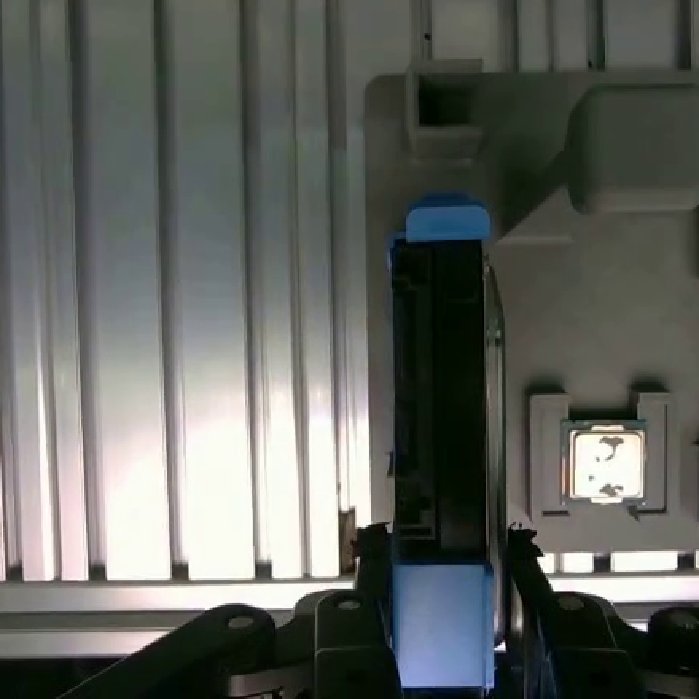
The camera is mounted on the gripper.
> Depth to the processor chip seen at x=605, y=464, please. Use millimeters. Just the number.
273
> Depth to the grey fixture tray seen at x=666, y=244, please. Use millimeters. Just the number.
282
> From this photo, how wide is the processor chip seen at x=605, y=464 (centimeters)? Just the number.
3.3
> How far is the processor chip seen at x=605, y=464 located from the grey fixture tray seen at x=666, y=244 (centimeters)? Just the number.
10.2
